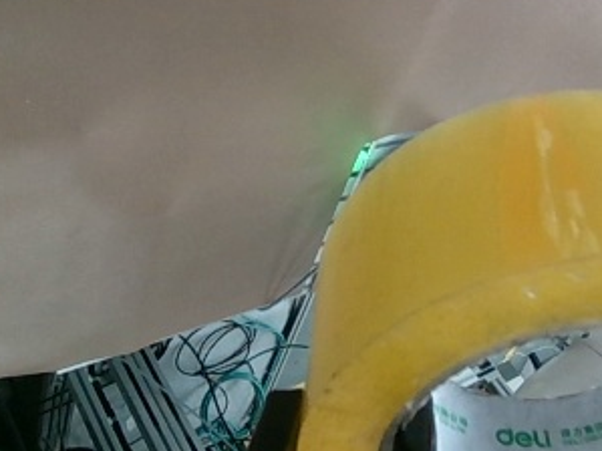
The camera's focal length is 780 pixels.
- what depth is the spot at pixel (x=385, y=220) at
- Measured from the camera, the spot at pixel (x=385, y=220) is 13.7 centimetres away.
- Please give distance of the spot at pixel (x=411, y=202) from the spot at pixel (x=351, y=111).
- The vector from the spot at pixel (x=411, y=202) to the spot at pixel (x=351, y=111) has a length of 72.1 centimetres.
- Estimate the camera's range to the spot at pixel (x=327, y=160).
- Along the camera's viewing axis, the spot at pixel (x=327, y=160) is 88.7 centimetres out.
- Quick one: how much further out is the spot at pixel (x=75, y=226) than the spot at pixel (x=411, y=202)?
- From the camera, the spot at pixel (x=75, y=226) is more distant than the spot at pixel (x=411, y=202) by 61.5 centimetres.
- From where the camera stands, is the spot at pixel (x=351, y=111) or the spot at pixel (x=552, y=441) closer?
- In this photo, of the spot at pixel (x=351, y=111) and the spot at pixel (x=552, y=441), the one closer to the camera is the spot at pixel (x=552, y=441).
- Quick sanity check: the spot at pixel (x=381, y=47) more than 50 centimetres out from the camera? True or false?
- true
